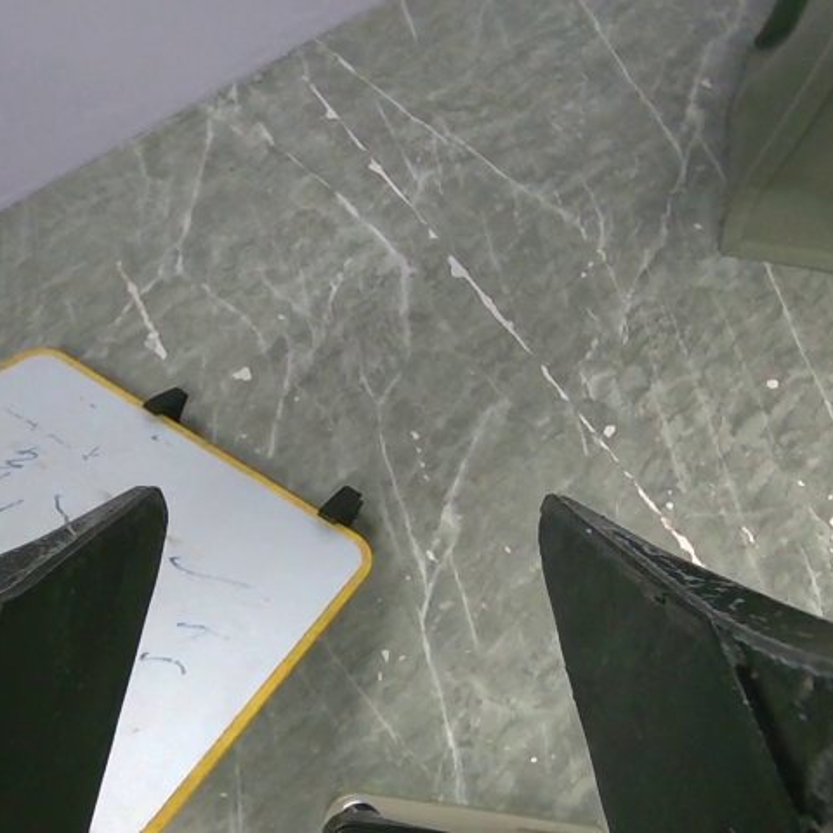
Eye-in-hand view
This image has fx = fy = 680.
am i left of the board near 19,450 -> No
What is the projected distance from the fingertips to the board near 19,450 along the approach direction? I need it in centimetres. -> 17.4 centimetres
